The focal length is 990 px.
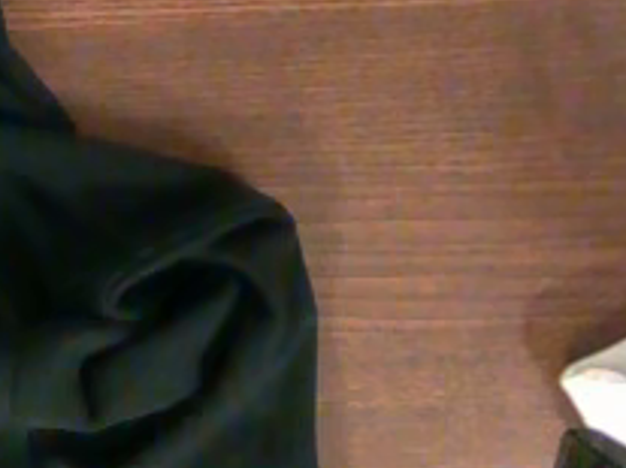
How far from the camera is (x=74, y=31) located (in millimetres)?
308

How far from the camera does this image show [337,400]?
1.065ft

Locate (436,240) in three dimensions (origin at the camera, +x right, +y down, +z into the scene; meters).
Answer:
(0.037, 0.001, 0.326)

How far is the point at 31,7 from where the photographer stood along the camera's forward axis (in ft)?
1.005

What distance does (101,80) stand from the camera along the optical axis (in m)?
0.310

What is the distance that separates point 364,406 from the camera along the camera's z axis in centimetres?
32.6

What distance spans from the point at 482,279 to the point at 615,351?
46 millimetres

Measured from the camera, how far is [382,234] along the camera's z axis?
32.4cm

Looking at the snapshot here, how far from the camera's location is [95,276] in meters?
0.280

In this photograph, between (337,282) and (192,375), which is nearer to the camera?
(192,375)

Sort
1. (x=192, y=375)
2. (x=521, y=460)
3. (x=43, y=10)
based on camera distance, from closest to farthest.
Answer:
(x=192, y=375), (x=43, y=10), (x=521, y=460)

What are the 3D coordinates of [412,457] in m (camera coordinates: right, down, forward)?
(0.029, 0.069, 0.328)

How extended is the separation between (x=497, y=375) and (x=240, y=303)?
91 millimetres

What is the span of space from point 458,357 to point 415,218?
0.149 feet

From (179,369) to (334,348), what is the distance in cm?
6.1

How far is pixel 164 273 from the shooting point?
285 mm

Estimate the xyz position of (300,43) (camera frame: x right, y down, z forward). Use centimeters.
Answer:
(-0.5, -6.1, 31.8)

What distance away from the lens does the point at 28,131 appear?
29.6 cm

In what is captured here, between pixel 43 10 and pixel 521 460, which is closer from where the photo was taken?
pixel 43 10

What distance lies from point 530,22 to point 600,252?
0.075 meters

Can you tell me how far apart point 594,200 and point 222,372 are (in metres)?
0.132

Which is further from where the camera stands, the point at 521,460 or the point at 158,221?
the point at 521,460

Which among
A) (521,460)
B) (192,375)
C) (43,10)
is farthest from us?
(521,460)
